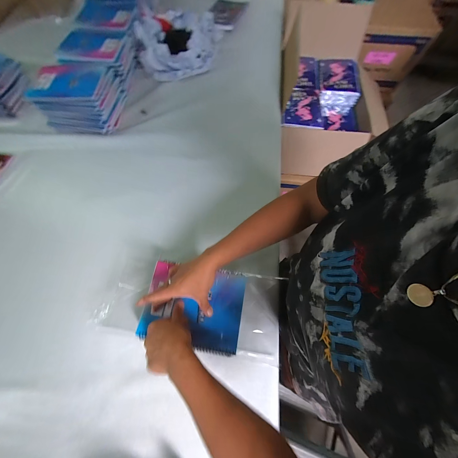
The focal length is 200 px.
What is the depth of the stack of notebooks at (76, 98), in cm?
63.3
